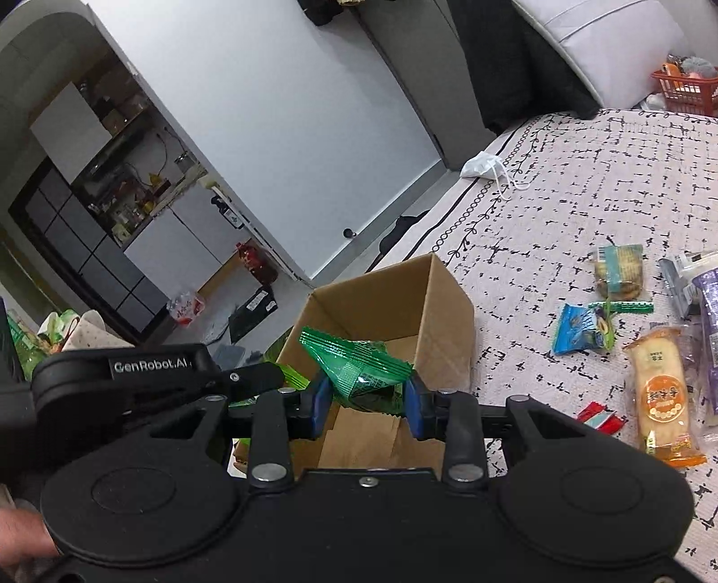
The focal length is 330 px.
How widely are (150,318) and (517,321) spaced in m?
3.12

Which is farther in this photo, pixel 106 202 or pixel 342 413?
pixel 106 202

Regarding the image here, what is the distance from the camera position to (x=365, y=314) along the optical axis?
0.36 meters

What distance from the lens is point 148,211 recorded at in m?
2.11

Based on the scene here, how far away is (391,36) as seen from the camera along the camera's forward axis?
114.5 cm

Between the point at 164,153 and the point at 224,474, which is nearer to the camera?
the point at 224,474

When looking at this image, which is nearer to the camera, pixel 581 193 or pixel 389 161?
pixel 581 193

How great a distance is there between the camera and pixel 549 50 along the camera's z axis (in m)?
0.39

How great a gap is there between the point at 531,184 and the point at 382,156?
45.68 inches

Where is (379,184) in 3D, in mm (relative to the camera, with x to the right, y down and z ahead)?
(49, -511, 1492)

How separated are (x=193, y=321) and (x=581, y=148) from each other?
240.4cm

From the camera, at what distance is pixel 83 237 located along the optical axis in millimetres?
2029

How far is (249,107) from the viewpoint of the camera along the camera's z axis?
1101mm

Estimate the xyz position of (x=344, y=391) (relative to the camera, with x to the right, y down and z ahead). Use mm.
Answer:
(-9, 37, 125)

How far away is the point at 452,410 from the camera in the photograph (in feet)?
0.28

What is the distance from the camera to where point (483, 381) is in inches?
11.06

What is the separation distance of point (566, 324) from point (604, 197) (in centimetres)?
19.2

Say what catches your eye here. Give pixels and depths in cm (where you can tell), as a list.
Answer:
- blue packet (581, 329): 22.9 cm
- biscuit pack (621, 271): 23.4 cm
- orange bread pack (663, 395)
- white face mask (486, 163): 45.0 cm
- purple pack (708, 314)
- dark green snack packet (359, 363): 13.2 cm
